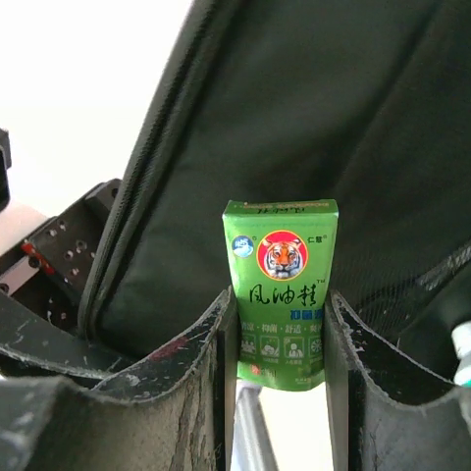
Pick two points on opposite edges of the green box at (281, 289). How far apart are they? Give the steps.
Real span ≈ 6.0 cm
Edge pixels: (280, 203), (284, 389)
Apparent span = √((284 - 280)² + (389 - 203)²) = 186 px
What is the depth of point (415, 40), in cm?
16.3
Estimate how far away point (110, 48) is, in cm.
55.2
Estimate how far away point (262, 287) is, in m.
0.129
